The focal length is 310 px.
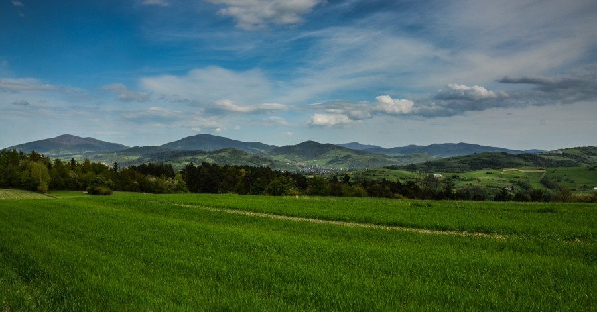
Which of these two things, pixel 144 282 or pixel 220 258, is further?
pixel 220 258

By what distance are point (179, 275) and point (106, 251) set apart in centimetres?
540

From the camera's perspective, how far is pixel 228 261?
37.2 ft

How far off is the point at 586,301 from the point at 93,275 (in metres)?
13.2

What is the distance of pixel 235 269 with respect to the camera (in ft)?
33.5

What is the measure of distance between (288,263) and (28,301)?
7094 millimetres

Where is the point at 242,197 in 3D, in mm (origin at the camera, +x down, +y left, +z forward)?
(5939, 8094, 44969)

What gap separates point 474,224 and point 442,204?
15627 millimetres

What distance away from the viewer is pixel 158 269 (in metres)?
10.3

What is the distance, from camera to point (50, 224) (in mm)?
20469

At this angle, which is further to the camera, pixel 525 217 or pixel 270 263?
pixel 525 217

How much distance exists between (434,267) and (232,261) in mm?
7019

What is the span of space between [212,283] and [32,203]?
139ft

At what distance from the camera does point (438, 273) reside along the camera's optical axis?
9.73 meters

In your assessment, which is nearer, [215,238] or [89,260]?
[89,260]

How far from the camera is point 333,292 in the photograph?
7.95 metres

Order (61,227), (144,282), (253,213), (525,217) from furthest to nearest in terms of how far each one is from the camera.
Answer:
(253,213) → (525,217) → (61,227) → (144,282)

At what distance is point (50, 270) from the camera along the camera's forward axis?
10078 millimetres

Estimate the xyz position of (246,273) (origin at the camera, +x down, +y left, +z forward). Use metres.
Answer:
(3.67, 1.62, 9.67)

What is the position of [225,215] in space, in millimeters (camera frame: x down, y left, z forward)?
(5047, 6141, 26328)

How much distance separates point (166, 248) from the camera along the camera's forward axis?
13227mm

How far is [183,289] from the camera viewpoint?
8.40 m

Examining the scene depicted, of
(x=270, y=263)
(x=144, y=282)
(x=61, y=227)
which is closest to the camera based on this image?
(x=144, y=282)
